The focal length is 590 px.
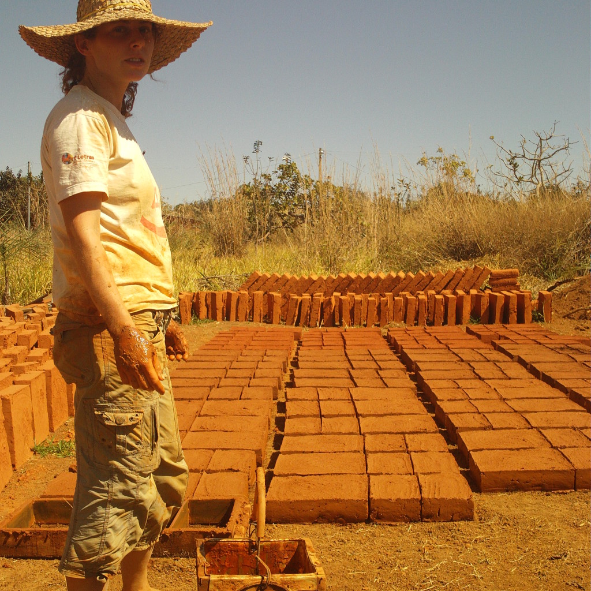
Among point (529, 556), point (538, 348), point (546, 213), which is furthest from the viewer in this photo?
point (546, 213)

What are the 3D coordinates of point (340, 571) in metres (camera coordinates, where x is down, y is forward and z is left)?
(1.11, 2.39, -0.18)

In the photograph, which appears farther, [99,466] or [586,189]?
[586,189]

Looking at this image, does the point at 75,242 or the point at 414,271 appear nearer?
the point at 75,242

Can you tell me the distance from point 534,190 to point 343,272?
13.8 feet

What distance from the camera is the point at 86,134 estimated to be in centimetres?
168

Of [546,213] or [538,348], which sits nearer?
[538,348]

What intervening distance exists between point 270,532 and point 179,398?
1.63m

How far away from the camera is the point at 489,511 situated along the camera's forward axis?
2797 millimetres

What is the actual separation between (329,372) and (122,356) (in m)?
3.22

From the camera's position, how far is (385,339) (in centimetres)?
655

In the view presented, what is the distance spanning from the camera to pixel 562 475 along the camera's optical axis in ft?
9.73

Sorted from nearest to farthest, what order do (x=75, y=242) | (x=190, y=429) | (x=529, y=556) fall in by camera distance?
1. (x=75, y=242)
2. (x=529, y=556)
3. (x=190, y=429)

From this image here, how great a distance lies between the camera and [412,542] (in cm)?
258

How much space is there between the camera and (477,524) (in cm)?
270

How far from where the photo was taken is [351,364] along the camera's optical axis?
5.00m

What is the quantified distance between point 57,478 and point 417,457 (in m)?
1.85

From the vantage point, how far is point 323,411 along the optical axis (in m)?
3.87

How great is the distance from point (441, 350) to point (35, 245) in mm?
5912

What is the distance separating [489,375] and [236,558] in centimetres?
316

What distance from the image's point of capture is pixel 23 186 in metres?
17.6

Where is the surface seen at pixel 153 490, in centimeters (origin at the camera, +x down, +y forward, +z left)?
(63, 190, 46)

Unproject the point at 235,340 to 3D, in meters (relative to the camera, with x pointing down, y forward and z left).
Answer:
(0.44, 5.88, 0.60)
